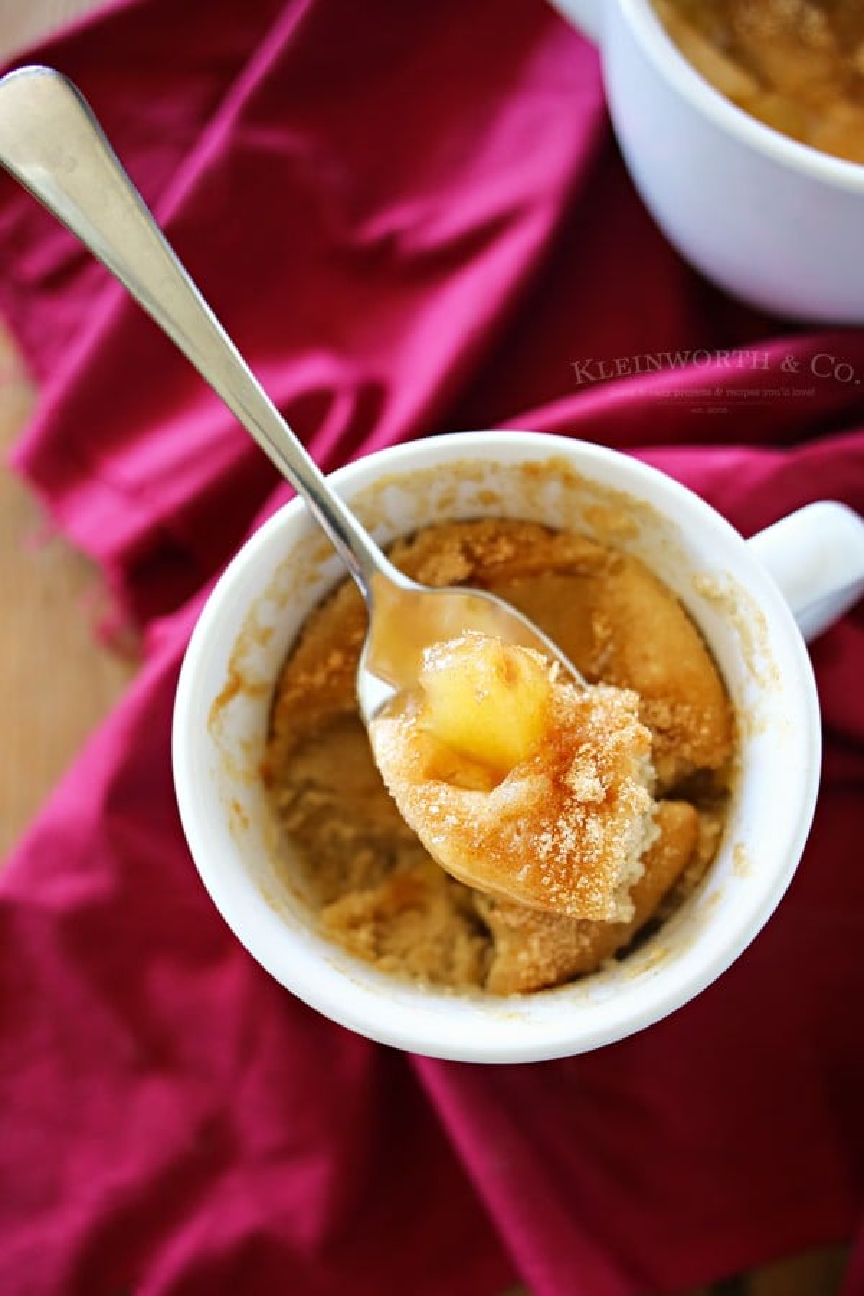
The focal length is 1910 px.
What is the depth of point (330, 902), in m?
0.305
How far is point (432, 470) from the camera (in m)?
0.293
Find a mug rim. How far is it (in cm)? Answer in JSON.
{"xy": [324, 966], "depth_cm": 28.4}
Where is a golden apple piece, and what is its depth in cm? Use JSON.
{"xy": [486, 699], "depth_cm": 27.0}
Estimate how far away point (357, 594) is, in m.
0.304
